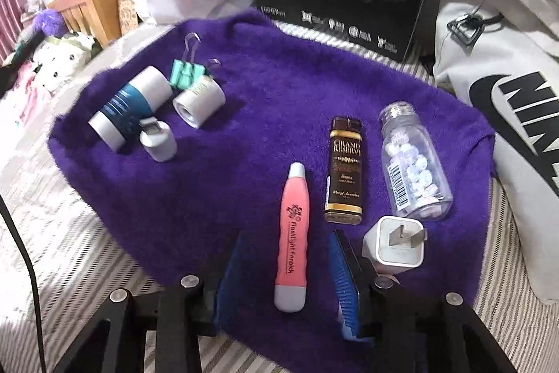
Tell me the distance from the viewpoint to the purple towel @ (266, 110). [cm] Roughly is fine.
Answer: 19 centimetres
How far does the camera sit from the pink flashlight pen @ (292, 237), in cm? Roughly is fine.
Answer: 13 centimetres
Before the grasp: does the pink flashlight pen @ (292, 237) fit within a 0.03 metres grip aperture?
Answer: yep
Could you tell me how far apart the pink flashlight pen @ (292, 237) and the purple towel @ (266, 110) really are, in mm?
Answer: 107 millimetres
